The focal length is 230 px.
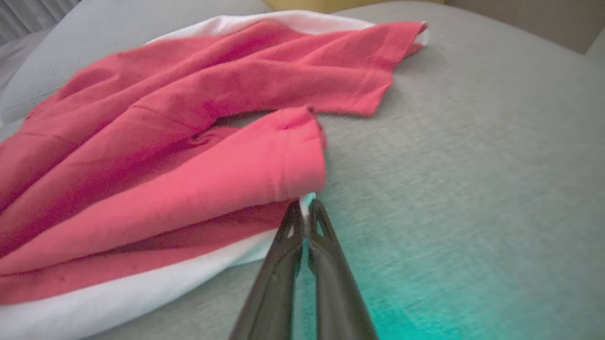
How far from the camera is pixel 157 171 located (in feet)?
0.397

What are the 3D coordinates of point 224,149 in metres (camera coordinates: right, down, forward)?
(-0.034, -0.017, 0.103)

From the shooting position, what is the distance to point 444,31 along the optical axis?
0.216 meters

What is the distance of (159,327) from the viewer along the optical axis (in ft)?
0.293

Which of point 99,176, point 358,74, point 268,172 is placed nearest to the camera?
point 268,172

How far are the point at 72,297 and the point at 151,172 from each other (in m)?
0.062

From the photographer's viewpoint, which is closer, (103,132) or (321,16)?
(103,132)

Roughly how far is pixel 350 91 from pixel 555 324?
14.4cm

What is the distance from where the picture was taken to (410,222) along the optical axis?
4.09 inches

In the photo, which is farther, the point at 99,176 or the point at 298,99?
the point at 298,99

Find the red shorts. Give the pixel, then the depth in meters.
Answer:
(189, 142), 0.129 meters

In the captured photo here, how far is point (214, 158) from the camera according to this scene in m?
0.099

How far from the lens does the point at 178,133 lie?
0.125 metres

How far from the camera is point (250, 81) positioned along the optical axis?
13.6cm

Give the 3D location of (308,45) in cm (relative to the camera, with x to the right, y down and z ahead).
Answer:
(0.4, -10.6, 17.0)

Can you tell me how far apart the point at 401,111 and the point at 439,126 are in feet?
0.078

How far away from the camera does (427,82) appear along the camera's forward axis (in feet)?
0.534

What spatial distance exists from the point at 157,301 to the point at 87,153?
7.6 cm
